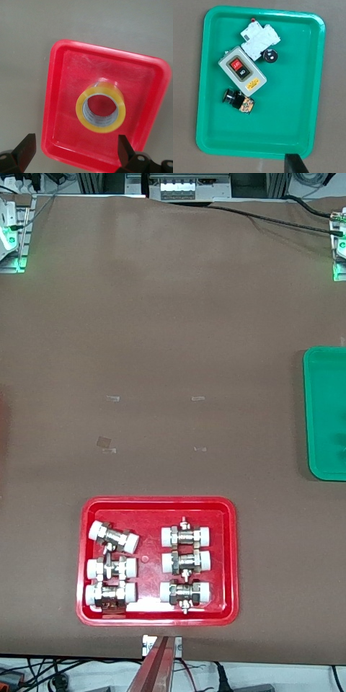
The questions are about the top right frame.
How wide should I open the fingers to get around the green tray near 275,131 (centimeters)? Tell me briefly.
26 centimeters, roughly.
